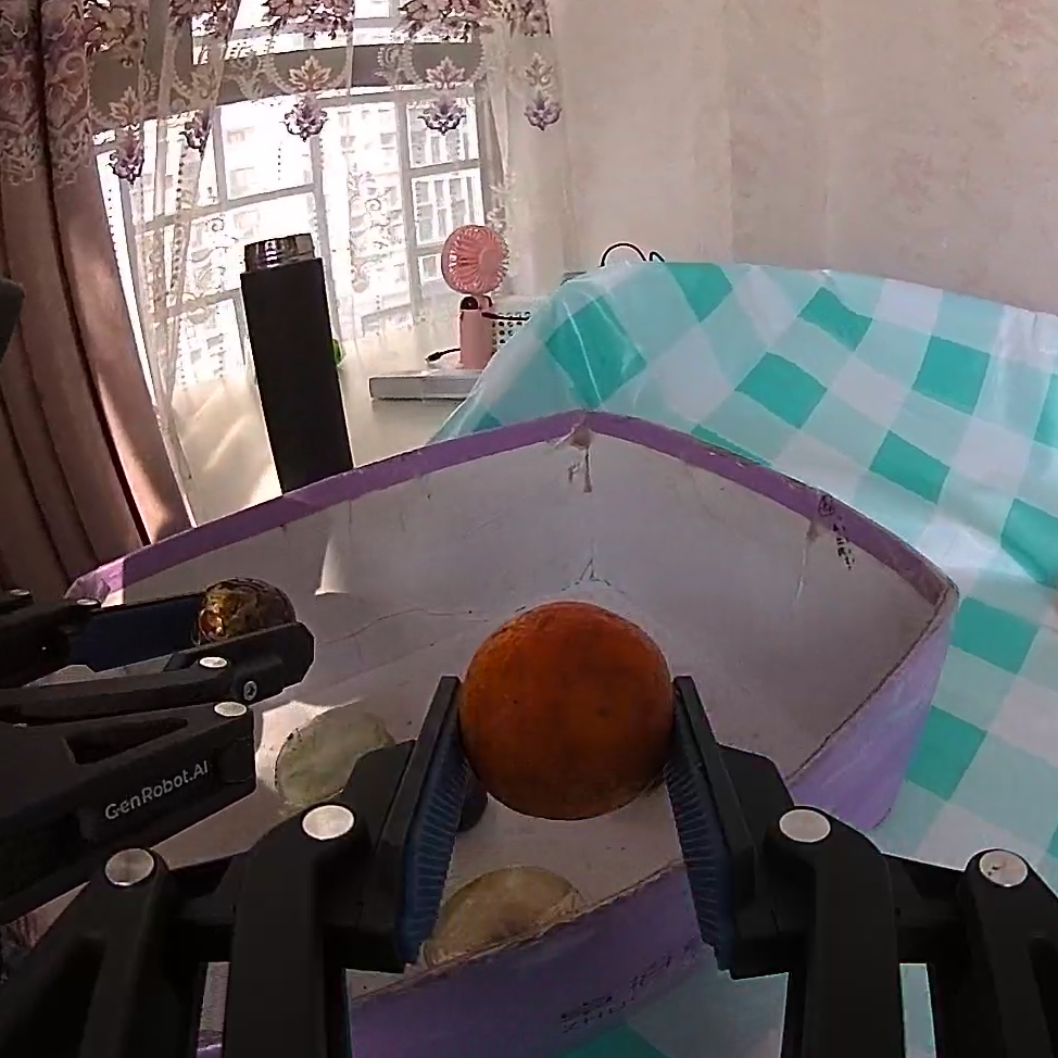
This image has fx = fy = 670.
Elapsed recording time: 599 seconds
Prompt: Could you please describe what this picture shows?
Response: A black robotic gripper holds an orange fruit over an open purple-edged box, with a checked cloth, a small pink fan and a curtained window beyond.

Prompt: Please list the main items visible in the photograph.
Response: Gripper, orange fruit, box, checked cloth, fan, curtains, black cylinder

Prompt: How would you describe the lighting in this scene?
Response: Daylight from a bright window

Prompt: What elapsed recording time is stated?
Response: The stated elapsed recording time is 599 seconds.

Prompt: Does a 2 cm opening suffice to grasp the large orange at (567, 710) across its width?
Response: No

